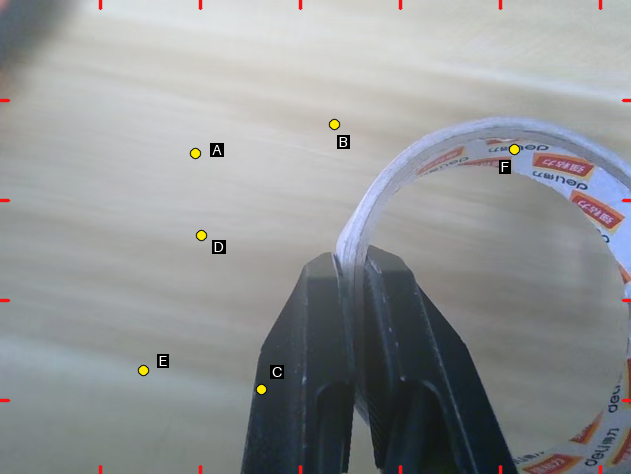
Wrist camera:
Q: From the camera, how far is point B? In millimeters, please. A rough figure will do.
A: 149
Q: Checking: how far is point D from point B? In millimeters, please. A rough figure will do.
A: 65
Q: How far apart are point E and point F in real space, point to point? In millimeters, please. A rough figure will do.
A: 132
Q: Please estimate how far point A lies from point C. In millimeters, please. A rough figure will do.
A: 106
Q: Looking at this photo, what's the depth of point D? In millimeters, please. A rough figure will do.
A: 137
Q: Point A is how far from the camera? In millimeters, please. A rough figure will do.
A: 146
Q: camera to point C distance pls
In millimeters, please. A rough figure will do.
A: 62
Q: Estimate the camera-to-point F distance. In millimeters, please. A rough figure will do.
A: 108
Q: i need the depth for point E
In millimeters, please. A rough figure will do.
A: 125
